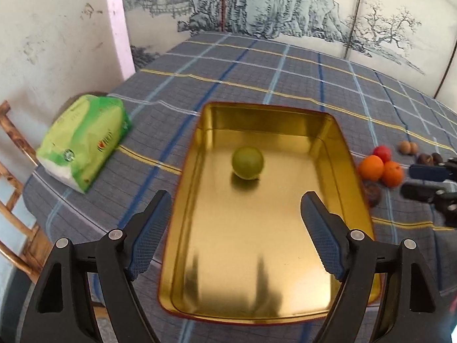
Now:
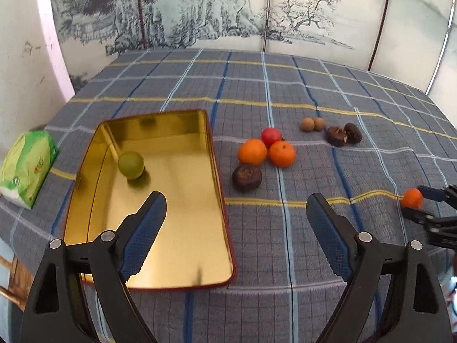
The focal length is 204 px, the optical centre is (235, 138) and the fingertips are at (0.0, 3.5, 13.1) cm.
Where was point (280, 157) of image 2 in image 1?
[393, 177]
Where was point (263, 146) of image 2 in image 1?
[382, 164]
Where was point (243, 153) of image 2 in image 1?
[364, 168]
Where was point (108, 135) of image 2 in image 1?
[211, 119]
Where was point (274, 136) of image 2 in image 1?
[387, 155]
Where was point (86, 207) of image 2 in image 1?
[184, 207]
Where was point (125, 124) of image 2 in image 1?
[238, 110]
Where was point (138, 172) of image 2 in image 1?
[256, 173]
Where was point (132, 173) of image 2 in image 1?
[249, 172]
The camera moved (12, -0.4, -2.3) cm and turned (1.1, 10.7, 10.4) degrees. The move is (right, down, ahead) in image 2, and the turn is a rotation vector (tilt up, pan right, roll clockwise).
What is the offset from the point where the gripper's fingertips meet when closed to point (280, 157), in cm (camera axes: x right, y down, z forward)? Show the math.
In image 1: (393, 177)
Lens distortion: too large to triangulate
Estimated depth: about 27.4 cm
Right of the camera: about 6.2 cm
Down from the camera: about 2.6 cm
Offset = (right, down, depth) - fingertips = (6.2, 2.6, 27.4) - (0.0, 3.5, 13.1) = (6.2, -0.9, 14.3) cm
Is that point where the fingertips would close? no
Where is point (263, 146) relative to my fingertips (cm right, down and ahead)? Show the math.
In image 1: (382, 164)
Lens distortion: too large to triangulate
Estimated depth: about 27.7 cm
Right of the camera = (x - centre x) * depth / focal length = (263 - 235) * 27.7 / 204 = 3.8 cm
Down from the camera = (y - centre y) * depth / focal length = (146 - 138) * 27.7 / 204 = 1.1 cm
Offset = (right, down, depth) - fingertips = (3.8, 1.1, 27.7) - (0.0, 3.5, 13.1) = (3.8, -2.4, 14.6) cm
Is that point where the fingertips would close? no
